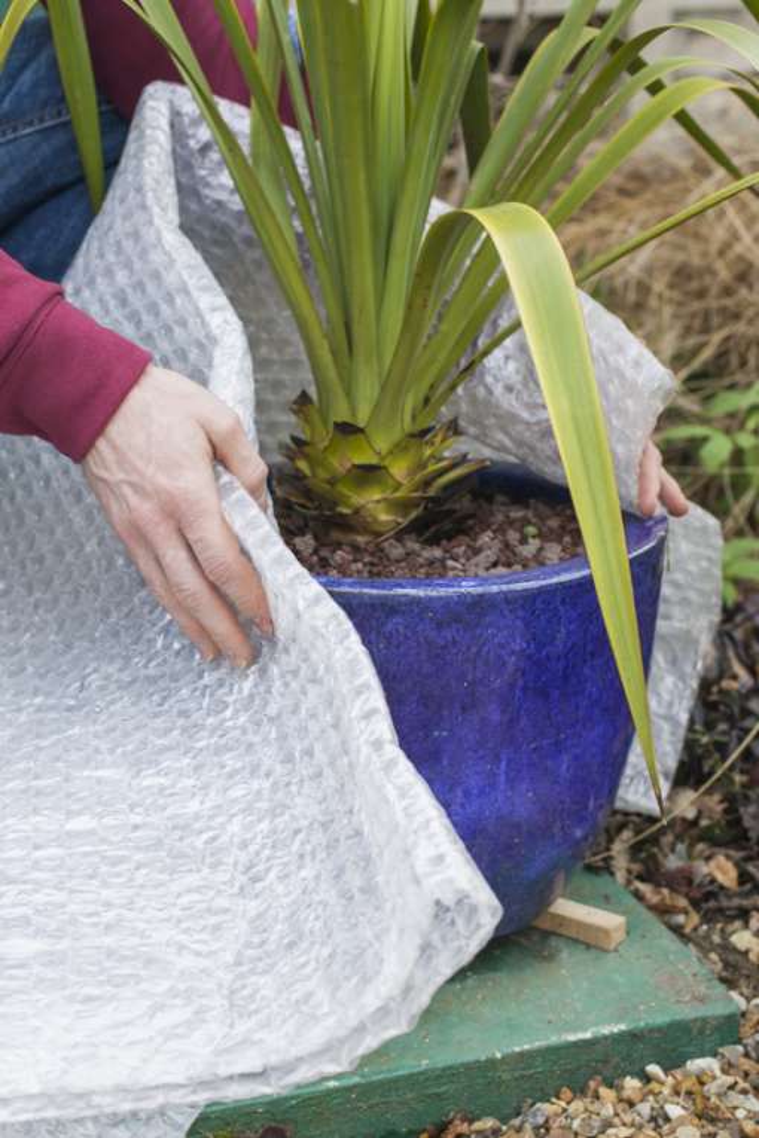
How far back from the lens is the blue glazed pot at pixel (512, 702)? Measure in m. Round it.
around 1.28 meters
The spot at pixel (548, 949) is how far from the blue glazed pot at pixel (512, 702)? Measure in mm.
around 221 millimeters
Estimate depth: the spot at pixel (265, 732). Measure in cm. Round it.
around 115 centimeters
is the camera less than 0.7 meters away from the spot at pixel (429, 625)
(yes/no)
no
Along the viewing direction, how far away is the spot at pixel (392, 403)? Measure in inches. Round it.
around 51 inches
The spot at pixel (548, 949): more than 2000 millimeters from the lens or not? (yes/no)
no
